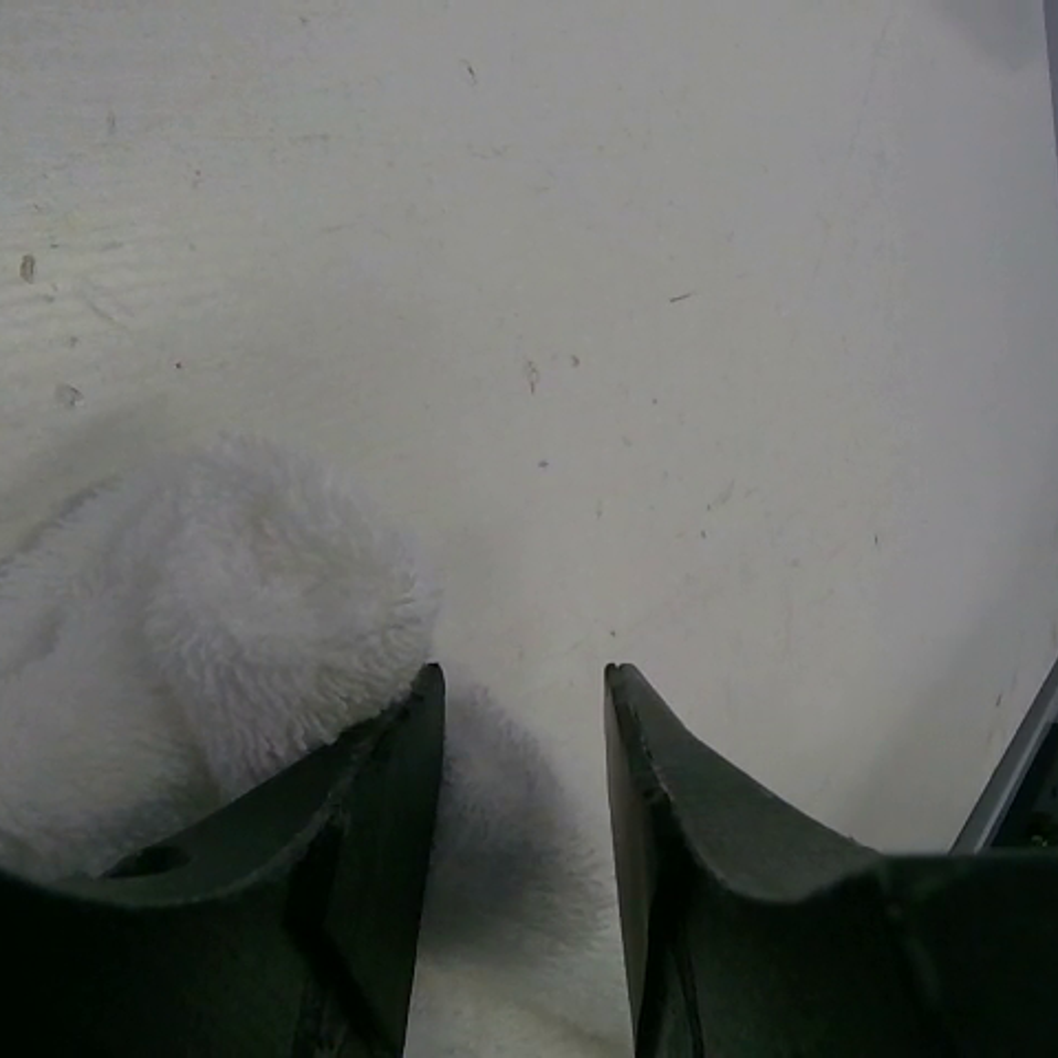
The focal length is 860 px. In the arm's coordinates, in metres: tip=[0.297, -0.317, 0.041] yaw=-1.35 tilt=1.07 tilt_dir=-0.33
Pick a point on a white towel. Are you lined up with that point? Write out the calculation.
White towel: at (221, 611)
Going straight down, the gripper lands at: (412, 658)
Gap right in the picture: about -0.041 m
Gap up in the picture: about 0.012 m
Picture right, in the arm's axes = (cos(yaw), sin(yaw)) = (cos(-1.35), sin(-1.35)) = (0.219, -0.976)
Picture up, in the arm's axes = (-sin(yaw), cos(yaw)) = (0.976, 0.219)
Move = gap right * picture right + gap up * picture up = -0.041 * (0.219, -0.976) + 0.012 * (0.976, 0.219) = (0.003, 0.043) m
New position = tip + move = (0.297, -0.317) + (0.003, 0.043) = (0.300, -0.274) m
Length of the move = sqrt(0.003^2 + 0.043^2) = 0.043 m
Lined up (within 0.02 m)? 0.043 >= 0.02, so no
